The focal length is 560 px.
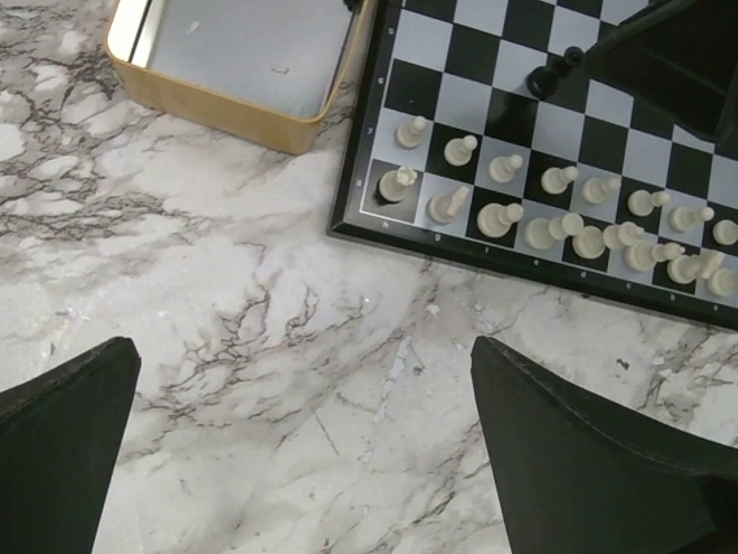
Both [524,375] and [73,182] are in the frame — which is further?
[73,182]

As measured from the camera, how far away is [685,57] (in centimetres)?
25.1

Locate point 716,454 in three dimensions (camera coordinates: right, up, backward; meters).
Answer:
(0.045, -0.023, -0.076)

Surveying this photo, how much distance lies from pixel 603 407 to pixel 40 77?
0.331 m

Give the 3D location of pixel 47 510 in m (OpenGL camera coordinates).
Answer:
(-0.058, -0.042, -0.097)

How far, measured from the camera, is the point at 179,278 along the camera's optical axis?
12.24 inches

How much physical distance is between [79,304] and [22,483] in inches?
9.15

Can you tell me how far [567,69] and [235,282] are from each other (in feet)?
0.793

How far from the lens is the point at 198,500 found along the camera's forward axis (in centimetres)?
30.3

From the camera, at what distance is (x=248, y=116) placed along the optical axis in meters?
0.292

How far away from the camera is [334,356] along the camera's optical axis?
0.328m

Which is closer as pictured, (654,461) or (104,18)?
(654,461)

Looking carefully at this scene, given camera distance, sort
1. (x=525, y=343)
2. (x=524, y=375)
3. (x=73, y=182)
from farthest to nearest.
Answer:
(x=525, y=343) → (x=73, y=182) → (x=524, y=375)

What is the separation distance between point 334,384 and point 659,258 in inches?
8.45

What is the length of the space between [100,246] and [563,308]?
0.281 m

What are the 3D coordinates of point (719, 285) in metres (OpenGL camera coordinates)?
(0.220, -0.005, -0.368)

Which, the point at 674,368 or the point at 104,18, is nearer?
the point at 104,18

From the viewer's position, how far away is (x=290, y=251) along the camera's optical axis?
32.7cm

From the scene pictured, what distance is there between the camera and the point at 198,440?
1.004ft

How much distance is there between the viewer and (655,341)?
379mm

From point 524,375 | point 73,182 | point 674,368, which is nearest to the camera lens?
point 524,375

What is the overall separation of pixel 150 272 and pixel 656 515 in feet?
0.940

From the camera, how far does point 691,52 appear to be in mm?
247
